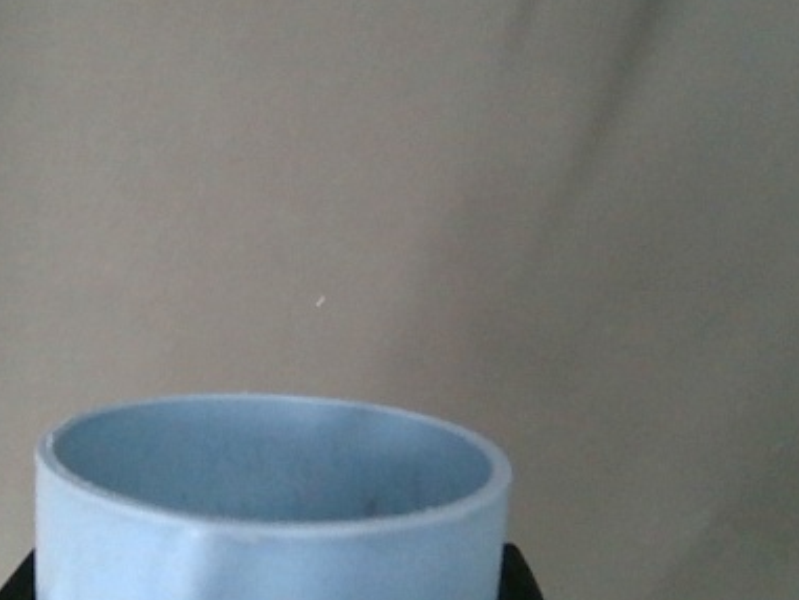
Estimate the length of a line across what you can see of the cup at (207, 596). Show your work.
Real span ≈ 6.9 cm
Edge pixels: (38, 596), (495, 596)
Apparent span = 495 - 38 = 457 px
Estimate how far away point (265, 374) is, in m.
0.60
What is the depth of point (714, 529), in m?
0.64
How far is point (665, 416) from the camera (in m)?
0.58
